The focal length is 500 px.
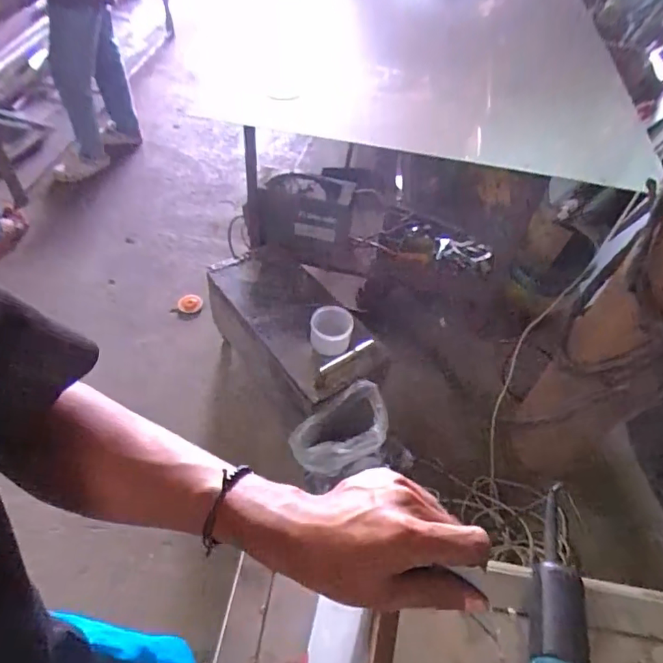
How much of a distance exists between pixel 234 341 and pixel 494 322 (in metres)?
0.96

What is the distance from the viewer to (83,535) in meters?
1.34

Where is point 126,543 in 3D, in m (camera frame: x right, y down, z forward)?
(-0.555, 0.572, 1.348)

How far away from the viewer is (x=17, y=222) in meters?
2.04

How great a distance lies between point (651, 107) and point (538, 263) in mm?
1095

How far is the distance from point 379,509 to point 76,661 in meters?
0.33

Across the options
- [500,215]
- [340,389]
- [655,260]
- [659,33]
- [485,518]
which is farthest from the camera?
[659,33]

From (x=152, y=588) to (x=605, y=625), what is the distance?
3.732 ft

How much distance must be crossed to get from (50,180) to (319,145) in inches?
51.08

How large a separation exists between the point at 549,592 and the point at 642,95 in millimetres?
2422

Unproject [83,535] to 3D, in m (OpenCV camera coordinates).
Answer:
(-0.667, 0.549, 1.341)

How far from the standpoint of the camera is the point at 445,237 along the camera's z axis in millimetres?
1840

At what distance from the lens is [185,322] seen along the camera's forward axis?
186.7 centimetres

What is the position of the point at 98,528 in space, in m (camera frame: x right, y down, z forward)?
(-0.629, 0.533, 1.348)

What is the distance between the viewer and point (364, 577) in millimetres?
303

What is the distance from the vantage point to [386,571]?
297mm

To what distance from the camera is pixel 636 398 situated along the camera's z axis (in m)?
1.23

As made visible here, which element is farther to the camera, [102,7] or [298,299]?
[102,7]

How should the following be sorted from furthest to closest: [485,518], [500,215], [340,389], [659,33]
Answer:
[659,33]
[500,215]
[485,518]
[340,389]

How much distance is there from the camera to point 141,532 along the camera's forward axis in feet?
4.43

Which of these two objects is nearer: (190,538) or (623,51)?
(190,538)

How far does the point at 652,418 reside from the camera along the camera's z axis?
1.57 meters

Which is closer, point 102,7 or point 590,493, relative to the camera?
point 590,493
